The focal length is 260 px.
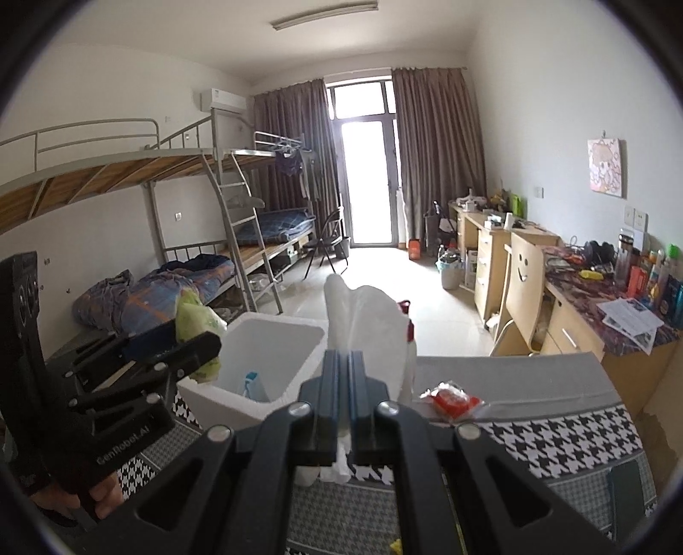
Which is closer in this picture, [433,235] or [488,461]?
[488,461]

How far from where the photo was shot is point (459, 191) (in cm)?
319.8

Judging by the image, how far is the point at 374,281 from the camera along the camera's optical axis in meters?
2.81

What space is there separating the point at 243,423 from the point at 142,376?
153 millimetres

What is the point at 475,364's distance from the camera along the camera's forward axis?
45.6 cm

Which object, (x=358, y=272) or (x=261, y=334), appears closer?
(x=261, y=334)

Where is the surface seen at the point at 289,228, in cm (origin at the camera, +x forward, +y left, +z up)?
(318.4, 66.0, 78.5)

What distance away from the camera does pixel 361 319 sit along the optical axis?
15.7 centimetres

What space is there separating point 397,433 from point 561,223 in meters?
2.01

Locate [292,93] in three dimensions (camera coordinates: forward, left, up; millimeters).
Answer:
(3097, 761, 3002)

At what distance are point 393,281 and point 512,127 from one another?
6.958ft

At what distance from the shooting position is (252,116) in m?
3.34

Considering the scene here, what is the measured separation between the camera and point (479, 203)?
2424mm

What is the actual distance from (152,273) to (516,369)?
2.73 m

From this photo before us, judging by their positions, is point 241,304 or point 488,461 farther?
point 241,304

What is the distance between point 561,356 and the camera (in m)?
0.41

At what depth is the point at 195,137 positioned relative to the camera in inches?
93.56

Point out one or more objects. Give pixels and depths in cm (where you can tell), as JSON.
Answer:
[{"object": "thin white plastic bag", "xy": [367, 324], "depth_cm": 15.5}, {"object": "small red packet", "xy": [453, 397], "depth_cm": 36.7}, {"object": "red-capped spray bottle", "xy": [410, 332]}, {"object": "green pack", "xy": [194, 316], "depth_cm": 15.2}, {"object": "dark phone", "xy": [628, 491]}]
